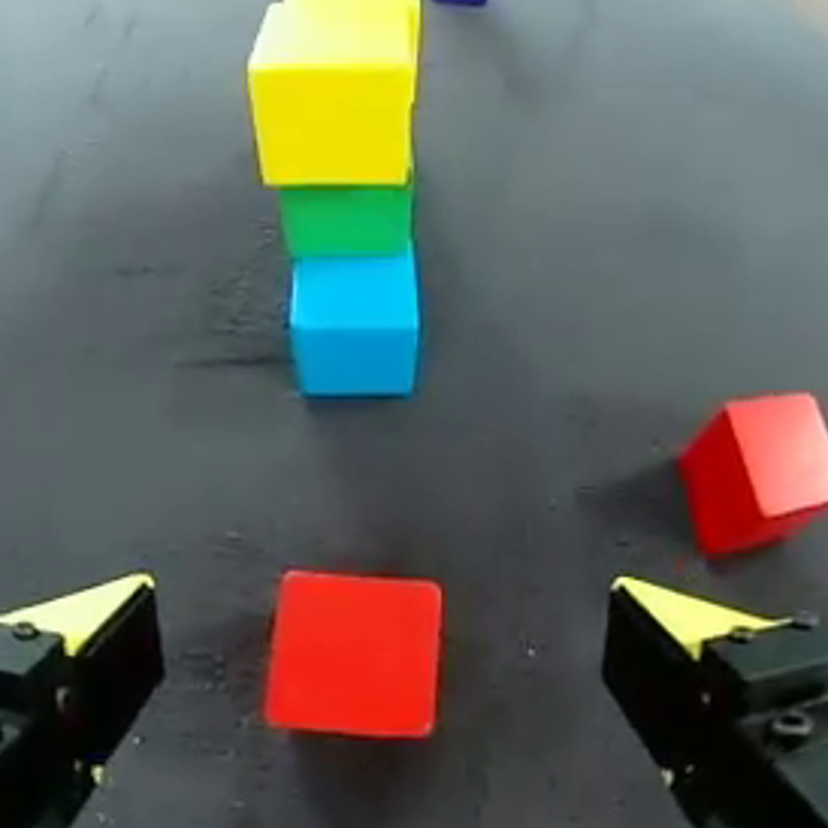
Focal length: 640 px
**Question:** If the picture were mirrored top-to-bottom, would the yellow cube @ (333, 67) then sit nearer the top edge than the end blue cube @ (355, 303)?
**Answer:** No

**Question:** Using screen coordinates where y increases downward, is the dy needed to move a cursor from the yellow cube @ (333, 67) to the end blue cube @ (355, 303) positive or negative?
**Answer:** Positive

